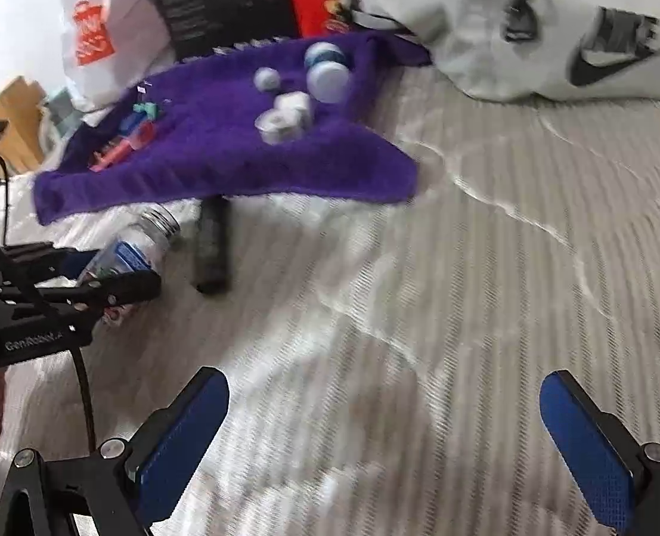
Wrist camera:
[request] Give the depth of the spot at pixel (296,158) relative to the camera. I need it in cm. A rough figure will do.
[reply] 21 cm.
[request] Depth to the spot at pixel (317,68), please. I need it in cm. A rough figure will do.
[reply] 28 cm.
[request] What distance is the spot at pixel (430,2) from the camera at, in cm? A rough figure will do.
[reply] 24 cm.
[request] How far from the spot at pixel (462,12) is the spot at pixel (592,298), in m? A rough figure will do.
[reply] 0.22 m.
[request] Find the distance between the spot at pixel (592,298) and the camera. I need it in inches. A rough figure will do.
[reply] 6 in.
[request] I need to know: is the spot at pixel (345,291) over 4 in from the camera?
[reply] Yes.
